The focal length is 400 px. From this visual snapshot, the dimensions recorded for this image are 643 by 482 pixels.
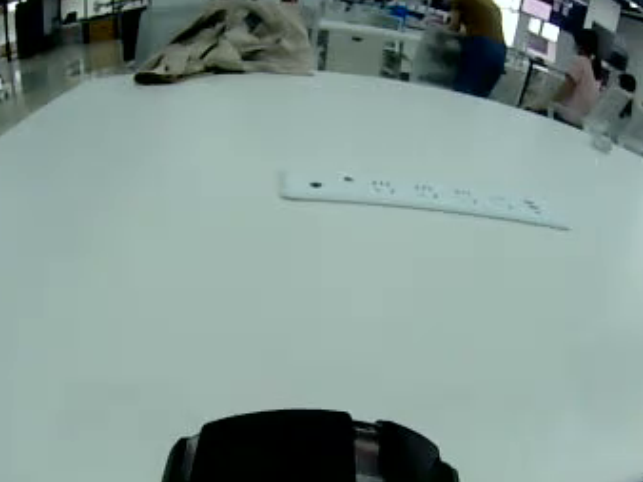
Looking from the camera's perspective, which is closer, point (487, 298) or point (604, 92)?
point (487, 298)

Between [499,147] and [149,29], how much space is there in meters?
0.911

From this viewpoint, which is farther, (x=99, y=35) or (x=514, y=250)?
(x=99, y=35)

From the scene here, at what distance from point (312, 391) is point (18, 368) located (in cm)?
16.4

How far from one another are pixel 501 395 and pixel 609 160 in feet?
2.623

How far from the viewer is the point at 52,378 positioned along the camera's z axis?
0.168 m

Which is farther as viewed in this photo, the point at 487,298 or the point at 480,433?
the point at 487,298

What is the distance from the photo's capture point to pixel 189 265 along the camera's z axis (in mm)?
251

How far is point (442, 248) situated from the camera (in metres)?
0.299

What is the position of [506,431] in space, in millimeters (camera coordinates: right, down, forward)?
(94, 92, 170)

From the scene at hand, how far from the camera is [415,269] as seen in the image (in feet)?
0.893

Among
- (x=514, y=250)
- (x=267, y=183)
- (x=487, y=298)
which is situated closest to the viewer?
(x=487, y=298)

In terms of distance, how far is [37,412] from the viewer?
0.149m

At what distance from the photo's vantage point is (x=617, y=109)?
2371 mm

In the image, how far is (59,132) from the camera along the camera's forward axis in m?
0.466

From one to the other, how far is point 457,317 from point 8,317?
11.21 inches

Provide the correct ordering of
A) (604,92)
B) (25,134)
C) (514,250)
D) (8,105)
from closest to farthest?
1. (514,250)
2. (25,134)
3. (604,92)
4. (8,105)

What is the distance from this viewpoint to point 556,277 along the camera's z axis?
11.48 inches

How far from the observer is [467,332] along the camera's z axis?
22.7 cm

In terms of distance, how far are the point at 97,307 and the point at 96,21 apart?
6.343 meters

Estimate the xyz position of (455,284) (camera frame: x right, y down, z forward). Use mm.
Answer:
(91, 28, 263)

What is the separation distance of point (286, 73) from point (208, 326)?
0.700 m

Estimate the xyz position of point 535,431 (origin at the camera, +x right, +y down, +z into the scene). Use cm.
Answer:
(11.2, 9.4, 17.1)
